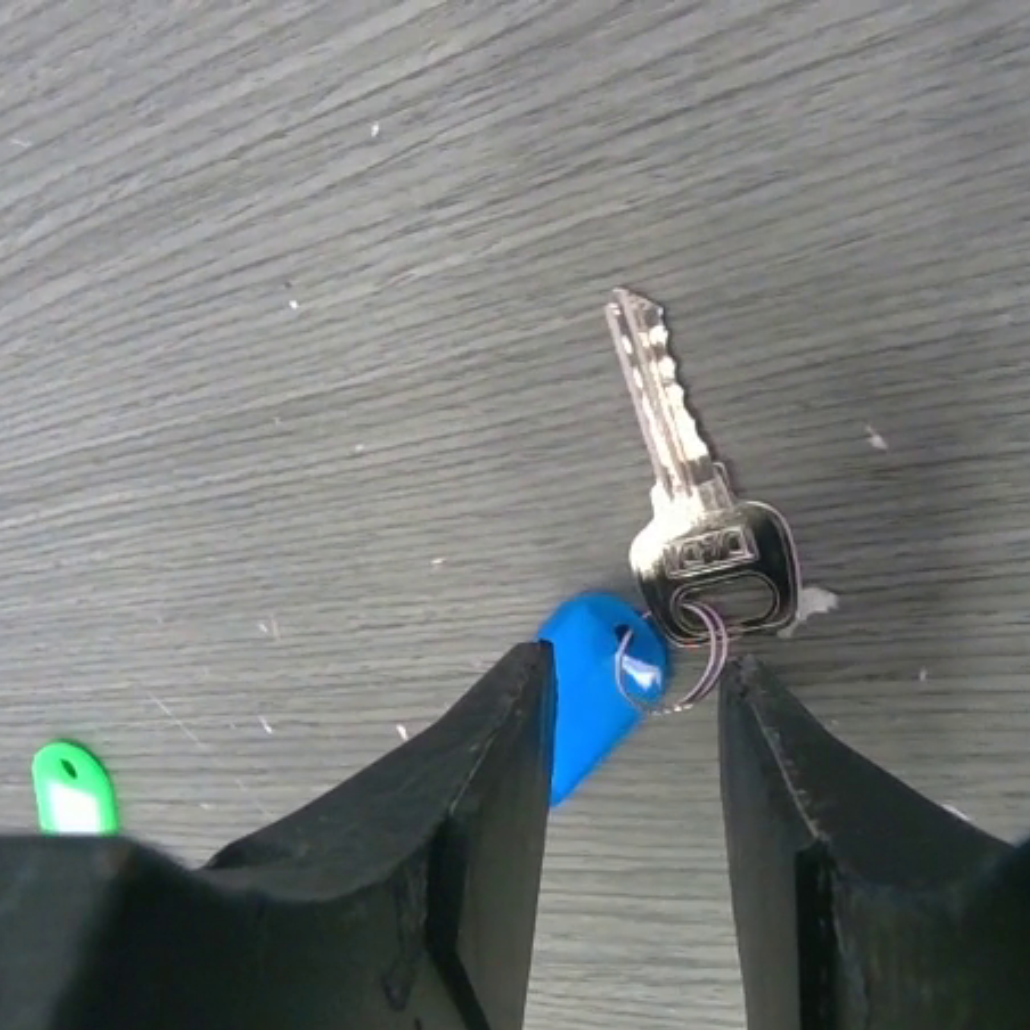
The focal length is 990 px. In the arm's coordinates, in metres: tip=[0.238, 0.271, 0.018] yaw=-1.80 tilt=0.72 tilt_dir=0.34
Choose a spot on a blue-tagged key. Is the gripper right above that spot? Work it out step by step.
Blue-tagged key: pixel (595, 616)
Going straight down, the gripper lands at: (633, 678)
Offset right in the picture ~ -0.006 m
Offset up in the picture ~ 0.009 m
Picture right, in the arm's axes = (cos(yaw), sin(yaw)) = (cos(-1.80), sin(-1.80)) = (-0.227, -0.974)
Picture up, in the arm's axes = (-sin(yaw), cos(yaw)) = (0.974, -0.227)
Move = offset right * picture right + offset up * picture up = -0.006 * (-0.227, -0.974) + 0.009 * (0.974, -0.227) = (0.010, 0.004) m
Target = tip + move = (0.238, 0.271) + (0.010, 0.004) = (0.248, 0.275) m
Distance to move = sqrt(0.010**2 + 0.004**2) = 0.011 m
Lined up (within 0.02 m)? 0.011 < 0.02, so yes
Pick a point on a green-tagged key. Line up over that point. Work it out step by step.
Green-tagged key: pixel (71, 780)
Going straight down, the gripper lands at: (633, 678)
Offset right in the picture ~ -0.147 m
Offset up in the picture ~ -0.054 m
Picture right, in the arm's axes = (cos(yaw), sin(yaw)) = (cos(-1.80), sin(-1.80)) = (-0.227, -0.974)
Picture up, in the arm's axes = (-sin(yaw), cos(yaw)) = (0.974, -0.227)
Move = offset right * picture right + offset up * picture up = -0.147 * (-0.227, -0.974) + (-0.054) * (0.974, -0.227) = (-0.019, 0.155) m
Target = tip + move = (0.238, 0.271) + (-0.019, 0.155) = (0.219, 0.426) m
Distance to move = sqrt((-0.019)**2 + 0.155**2) = 0.156 m
Lined up already (within 0.02 m)? 0.156 >= 0.02, so no
